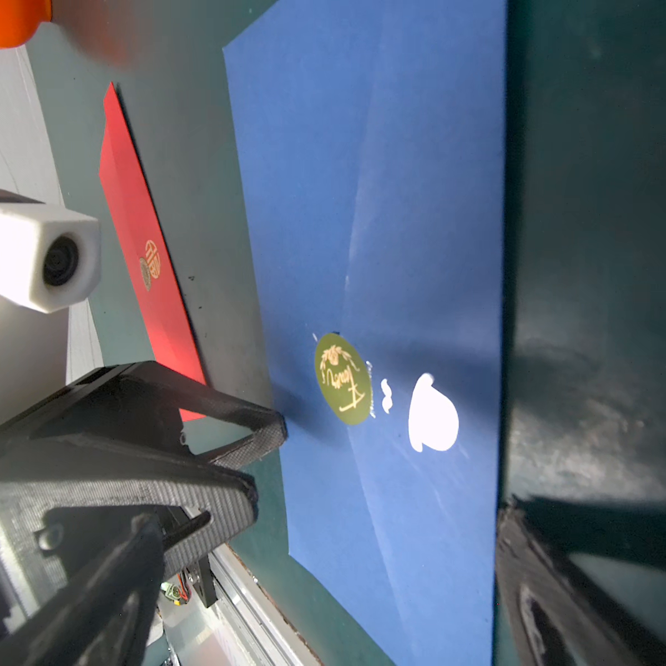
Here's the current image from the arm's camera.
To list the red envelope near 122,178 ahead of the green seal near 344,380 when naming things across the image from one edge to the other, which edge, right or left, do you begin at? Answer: left
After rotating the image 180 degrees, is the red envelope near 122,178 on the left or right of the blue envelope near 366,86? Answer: right
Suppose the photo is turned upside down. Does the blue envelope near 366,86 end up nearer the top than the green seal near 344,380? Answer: no
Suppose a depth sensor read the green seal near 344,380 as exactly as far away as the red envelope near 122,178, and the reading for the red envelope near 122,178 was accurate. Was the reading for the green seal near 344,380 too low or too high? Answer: too high
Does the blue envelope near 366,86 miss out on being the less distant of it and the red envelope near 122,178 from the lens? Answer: no
